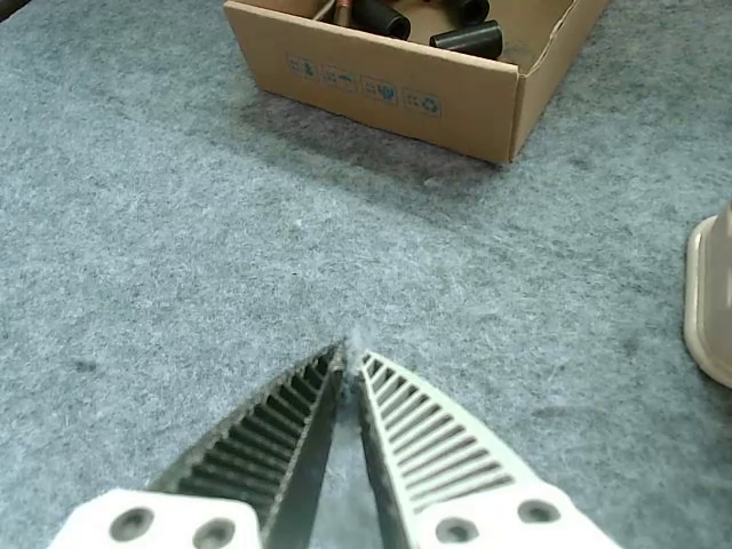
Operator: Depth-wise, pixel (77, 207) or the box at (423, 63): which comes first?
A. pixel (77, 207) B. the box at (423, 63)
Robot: B
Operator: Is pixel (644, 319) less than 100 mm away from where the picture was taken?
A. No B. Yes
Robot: A
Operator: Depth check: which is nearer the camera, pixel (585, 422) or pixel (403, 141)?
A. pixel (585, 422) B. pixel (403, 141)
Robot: A
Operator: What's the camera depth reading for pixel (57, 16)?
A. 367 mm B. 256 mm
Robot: A
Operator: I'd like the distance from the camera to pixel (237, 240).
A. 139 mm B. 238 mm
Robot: B
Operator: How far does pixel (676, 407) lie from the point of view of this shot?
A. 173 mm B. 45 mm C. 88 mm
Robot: A
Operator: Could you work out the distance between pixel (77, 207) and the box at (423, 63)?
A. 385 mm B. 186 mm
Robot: B
